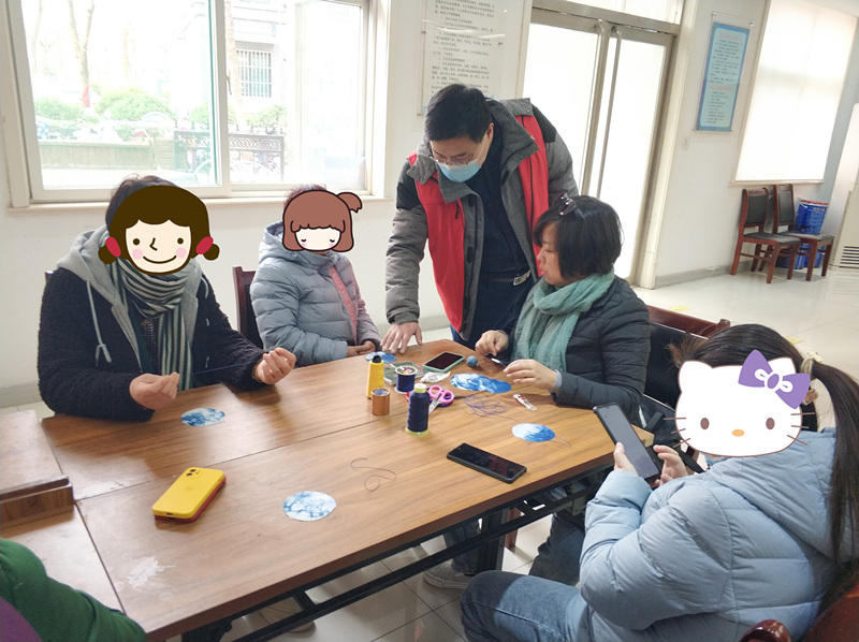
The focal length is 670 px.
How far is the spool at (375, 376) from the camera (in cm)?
175.6
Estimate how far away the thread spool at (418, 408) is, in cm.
156.7
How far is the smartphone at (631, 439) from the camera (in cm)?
136.3
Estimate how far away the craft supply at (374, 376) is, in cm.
175.6
